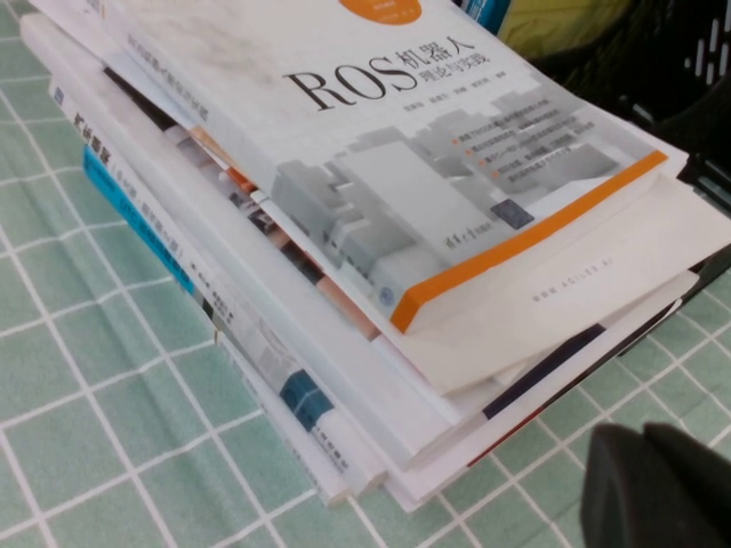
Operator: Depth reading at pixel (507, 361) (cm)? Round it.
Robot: I'd say 26 cm.
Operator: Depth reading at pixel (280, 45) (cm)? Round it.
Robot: I'd say 33 cm.
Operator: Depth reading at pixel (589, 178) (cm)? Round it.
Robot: I'd say 32 cm.
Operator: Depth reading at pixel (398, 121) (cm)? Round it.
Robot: I'd say 31 cm.
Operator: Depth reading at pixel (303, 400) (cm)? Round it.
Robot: I'd say 26 cm.
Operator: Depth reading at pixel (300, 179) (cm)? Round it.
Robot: I'd say 27 cm.
